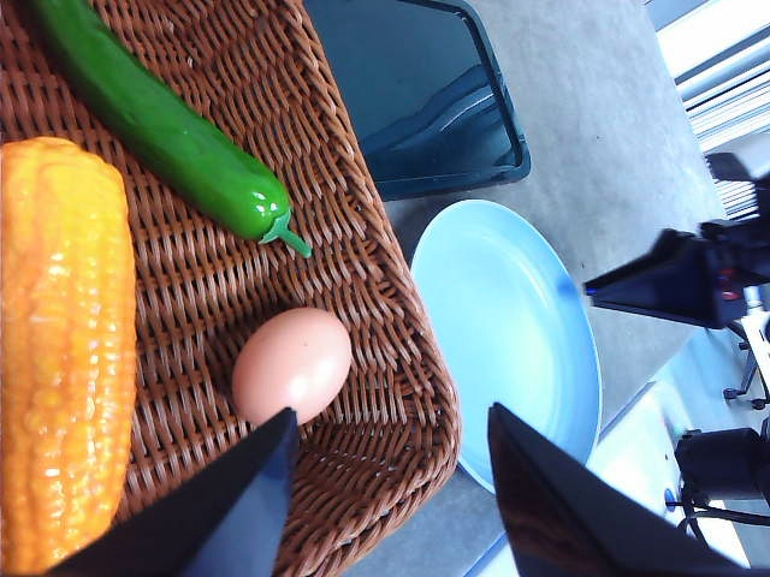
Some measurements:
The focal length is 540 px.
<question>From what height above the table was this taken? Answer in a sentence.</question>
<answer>It's 237 mm up.</answer>
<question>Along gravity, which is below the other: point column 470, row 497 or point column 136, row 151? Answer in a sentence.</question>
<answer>Point column 470, row 497 is lower.</answer>
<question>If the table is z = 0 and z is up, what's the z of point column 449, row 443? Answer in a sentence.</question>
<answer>Its height is 64 mm.</answer>
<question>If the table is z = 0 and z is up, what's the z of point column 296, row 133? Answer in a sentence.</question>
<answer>It's 46 mm up.</answer>
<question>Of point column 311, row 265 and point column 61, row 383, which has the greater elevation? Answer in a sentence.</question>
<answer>Point column 61, row 383 is higher.</answer>
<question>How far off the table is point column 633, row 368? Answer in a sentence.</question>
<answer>Its height is 0 mm.</answer>
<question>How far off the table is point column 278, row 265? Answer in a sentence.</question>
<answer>Its height is 17 mm.</answer>
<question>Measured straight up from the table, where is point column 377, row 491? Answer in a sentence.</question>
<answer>Its height is 56 mm.</answer>
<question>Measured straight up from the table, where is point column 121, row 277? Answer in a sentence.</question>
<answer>Its height is 57 mm.</answer>
